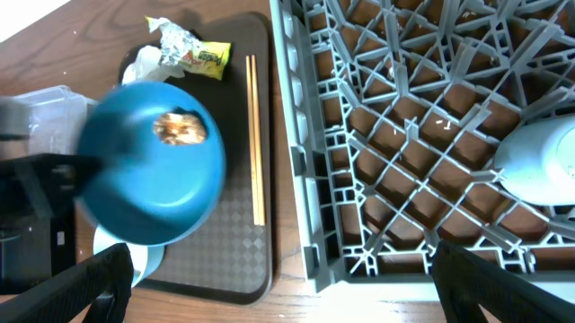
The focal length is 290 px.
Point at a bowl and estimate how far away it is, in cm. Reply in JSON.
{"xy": [150, 197], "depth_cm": 41.5}
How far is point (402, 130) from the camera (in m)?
0.321
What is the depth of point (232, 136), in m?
0.423
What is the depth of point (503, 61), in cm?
28.3
